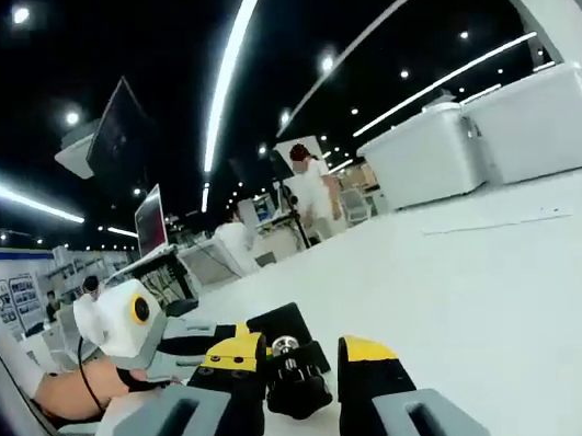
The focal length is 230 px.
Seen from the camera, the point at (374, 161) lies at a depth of 31.6 inches.
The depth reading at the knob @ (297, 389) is 3.8 inches.
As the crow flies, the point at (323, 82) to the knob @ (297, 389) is 167.9 inches.
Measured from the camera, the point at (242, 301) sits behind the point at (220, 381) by 14.9 inches.
